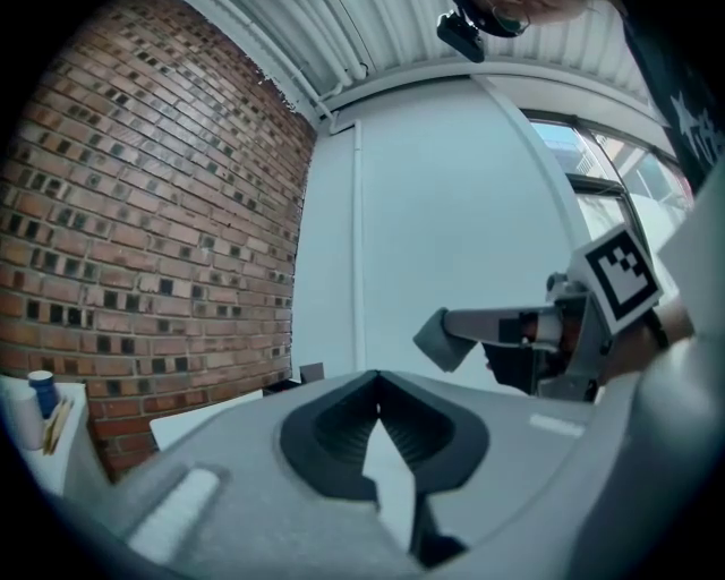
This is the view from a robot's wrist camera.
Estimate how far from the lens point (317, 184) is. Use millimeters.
906 millimetres
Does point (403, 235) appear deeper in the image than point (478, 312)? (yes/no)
yes
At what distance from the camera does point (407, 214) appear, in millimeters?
672 millimetres
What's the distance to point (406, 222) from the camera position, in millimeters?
669 millimetres
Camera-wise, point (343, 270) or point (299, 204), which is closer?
point (343, 270)
